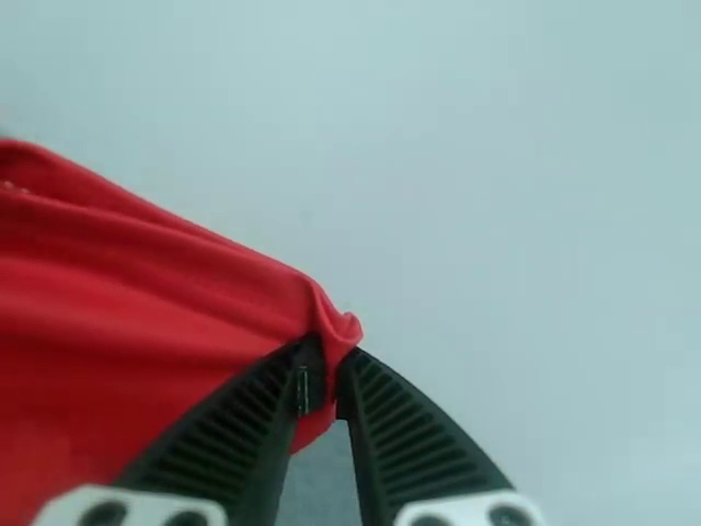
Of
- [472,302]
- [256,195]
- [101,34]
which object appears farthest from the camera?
[472,302]

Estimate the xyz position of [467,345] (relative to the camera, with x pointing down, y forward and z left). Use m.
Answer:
(0.068, 0.411, -0.088)

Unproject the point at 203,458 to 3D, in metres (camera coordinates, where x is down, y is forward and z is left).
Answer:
(0.033, 0.084, 0.027)

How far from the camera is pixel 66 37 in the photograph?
28.9 centimetres

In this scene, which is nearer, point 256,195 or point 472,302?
point 256,195

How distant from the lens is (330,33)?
29.8cm

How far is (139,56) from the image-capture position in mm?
296

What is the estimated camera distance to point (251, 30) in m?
0.294

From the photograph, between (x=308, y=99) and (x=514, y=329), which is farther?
(x=514, y=329)

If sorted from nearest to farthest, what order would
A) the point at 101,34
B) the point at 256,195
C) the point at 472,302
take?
the point at 101,34
the point at 256,195
the point at 472,302

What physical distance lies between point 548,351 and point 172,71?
34.7 centimetres

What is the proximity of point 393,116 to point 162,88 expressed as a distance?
0.144m

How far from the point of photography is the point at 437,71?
31.1 centimetres

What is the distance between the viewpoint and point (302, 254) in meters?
0.371

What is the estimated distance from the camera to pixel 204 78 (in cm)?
30.2

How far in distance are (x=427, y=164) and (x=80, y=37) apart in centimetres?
22.5

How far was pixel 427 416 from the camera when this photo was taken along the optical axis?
0.325 ft

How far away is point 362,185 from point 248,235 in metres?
0.092

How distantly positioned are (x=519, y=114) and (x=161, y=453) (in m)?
0.304

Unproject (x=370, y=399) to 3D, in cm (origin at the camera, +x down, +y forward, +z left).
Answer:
(2.9, 10.5, -0.2)

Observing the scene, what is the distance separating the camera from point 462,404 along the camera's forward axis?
438mm

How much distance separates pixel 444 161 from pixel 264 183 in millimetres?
124

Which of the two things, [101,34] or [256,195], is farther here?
[256,195]
